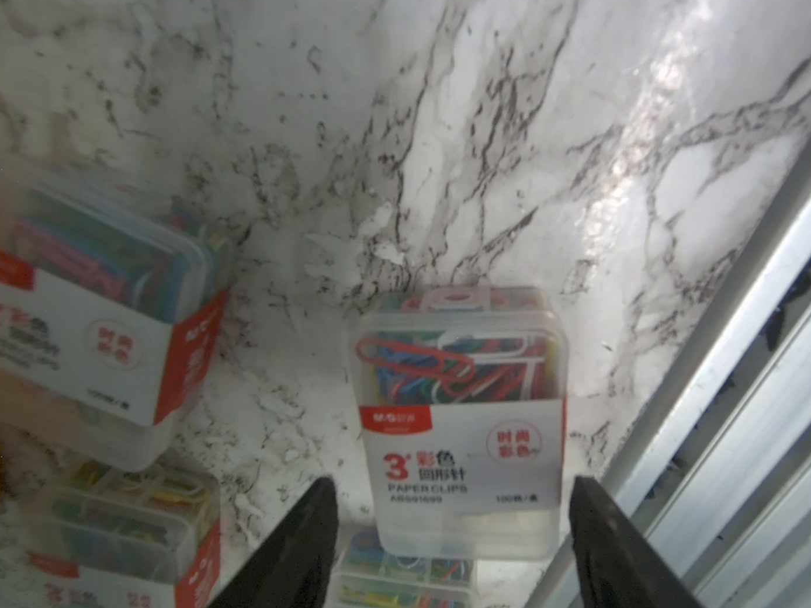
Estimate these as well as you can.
Operator: How far does the TCP still need to travel forward to reach the level of the storage box at <460, 354>, in millimeters?
Robot: 8 mm.
Operator: How far do I shift left or right to line up with the storage box at <460, 354>, in millimeters?
Robot: 3 mm right.
Operator: which way in the cam pic up or down so the jaws face the storage box at <460, 354>
Robot: Up.
